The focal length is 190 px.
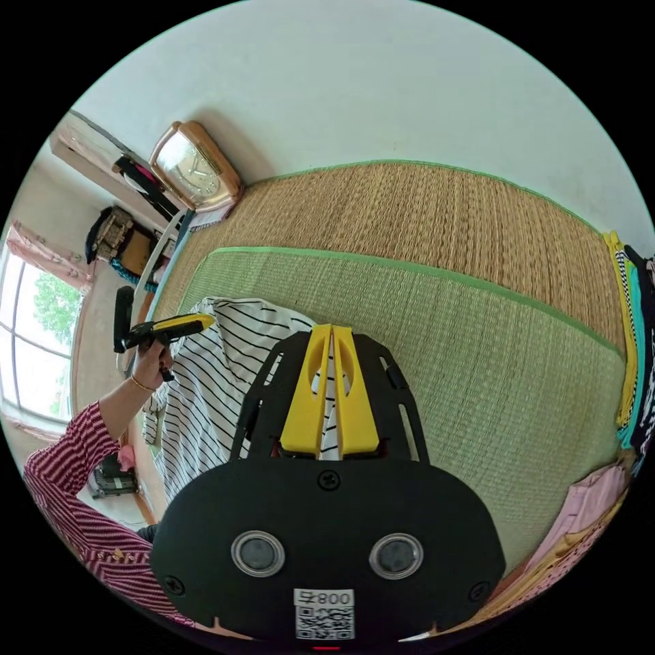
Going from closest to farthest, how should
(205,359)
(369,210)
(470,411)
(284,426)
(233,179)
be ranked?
(284,426) < (470,411) < (369,210) < (205,359) < (233,179)

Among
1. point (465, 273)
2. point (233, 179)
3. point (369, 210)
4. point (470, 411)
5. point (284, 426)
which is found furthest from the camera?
point (233, 179)

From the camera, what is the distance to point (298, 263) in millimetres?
297

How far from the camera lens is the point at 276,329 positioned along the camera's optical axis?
0.275 m

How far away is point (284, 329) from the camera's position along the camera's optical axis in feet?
0.884

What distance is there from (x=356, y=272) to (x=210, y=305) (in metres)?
0.304

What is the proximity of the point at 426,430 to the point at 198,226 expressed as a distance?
0.833 meters

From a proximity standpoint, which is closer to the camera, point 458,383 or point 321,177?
point 458,383

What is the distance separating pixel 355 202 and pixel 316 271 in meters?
0.148

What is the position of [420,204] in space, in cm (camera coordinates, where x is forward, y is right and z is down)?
(23.6, 13.9, -19.9)

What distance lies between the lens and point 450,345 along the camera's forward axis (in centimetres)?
18.7

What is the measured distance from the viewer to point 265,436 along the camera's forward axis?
0.198 ft

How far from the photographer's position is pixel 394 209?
0.827 feet

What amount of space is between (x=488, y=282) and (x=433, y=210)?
0.135m

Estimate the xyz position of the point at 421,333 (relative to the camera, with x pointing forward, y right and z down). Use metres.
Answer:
(0.203, 0.104, 0.000)

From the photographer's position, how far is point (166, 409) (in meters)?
0.339

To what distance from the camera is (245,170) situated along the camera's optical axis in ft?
1.393

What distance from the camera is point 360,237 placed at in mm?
264

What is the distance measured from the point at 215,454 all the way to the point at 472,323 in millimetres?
442

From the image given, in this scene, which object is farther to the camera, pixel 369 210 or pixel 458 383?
pixel 369 210

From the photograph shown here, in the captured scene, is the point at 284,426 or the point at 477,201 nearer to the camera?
the point at 284,426

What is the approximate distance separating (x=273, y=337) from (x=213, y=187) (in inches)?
22.88

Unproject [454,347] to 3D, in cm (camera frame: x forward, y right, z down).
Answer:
(18.5, 13.7, 1.5)
